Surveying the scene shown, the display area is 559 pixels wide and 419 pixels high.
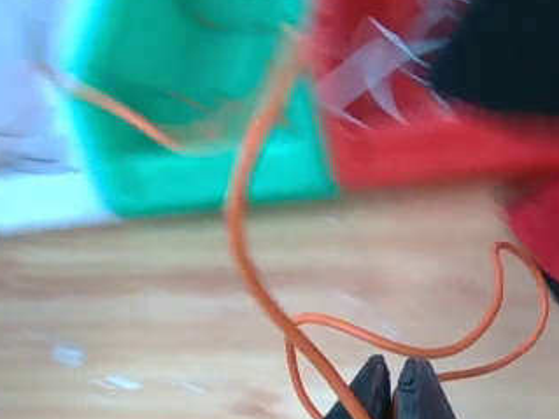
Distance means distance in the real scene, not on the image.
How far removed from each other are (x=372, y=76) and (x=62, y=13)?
0.806 ft

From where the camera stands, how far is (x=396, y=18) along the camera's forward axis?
1.291 feet

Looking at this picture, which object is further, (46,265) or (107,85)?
(46,265)

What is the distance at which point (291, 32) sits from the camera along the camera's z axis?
347mm

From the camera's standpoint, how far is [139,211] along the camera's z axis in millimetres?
395

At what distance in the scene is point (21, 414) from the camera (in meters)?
0.40

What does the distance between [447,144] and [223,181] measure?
4.33 inches

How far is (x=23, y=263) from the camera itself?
0.45 meters

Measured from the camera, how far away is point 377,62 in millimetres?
357

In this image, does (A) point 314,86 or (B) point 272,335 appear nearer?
(A) point 314,86

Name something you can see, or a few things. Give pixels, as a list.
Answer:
- orange cable (237, 225)

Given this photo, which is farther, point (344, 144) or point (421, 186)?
point (421, 186)

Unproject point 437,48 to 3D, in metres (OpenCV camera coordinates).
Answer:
(0.022, -0.023, 0.105)

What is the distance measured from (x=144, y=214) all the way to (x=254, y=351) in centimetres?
9.1

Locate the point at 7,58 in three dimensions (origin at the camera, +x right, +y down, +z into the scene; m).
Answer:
(-0.162, -0.091, 0.513)

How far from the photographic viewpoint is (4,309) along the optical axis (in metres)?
0.44

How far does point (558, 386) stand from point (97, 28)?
0.28m

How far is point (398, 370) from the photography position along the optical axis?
32.0 centimetres
